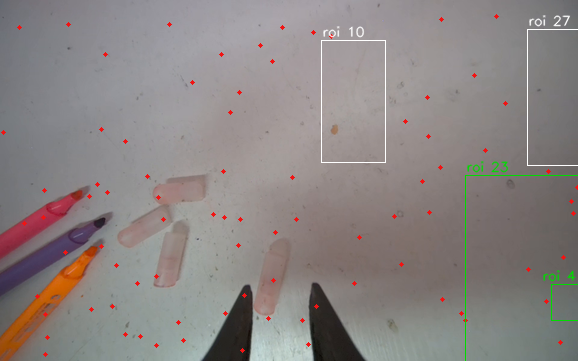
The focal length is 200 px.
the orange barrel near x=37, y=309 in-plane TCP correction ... left 18.2 cm, down 6.5 cm
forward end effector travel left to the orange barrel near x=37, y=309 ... 3.6 cm
